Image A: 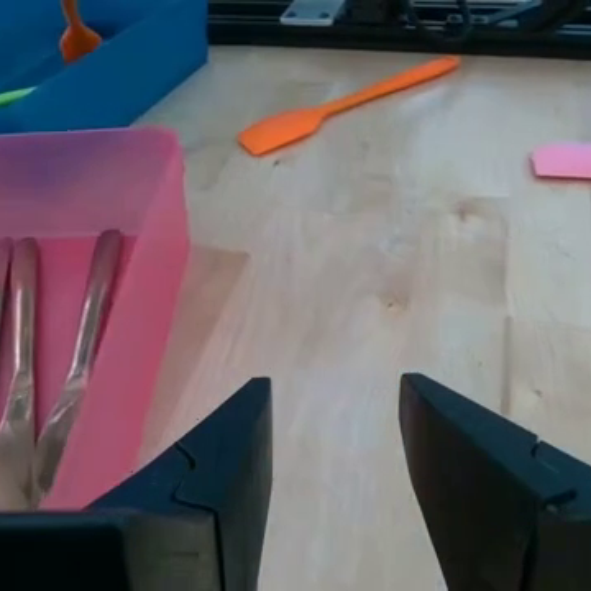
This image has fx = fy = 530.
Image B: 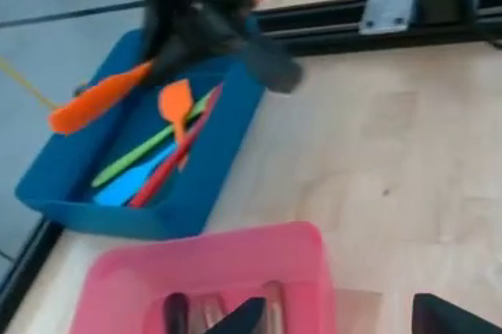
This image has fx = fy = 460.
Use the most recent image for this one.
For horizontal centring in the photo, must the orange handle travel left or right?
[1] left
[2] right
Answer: [2]
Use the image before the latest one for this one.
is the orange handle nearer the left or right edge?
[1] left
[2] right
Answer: [2]
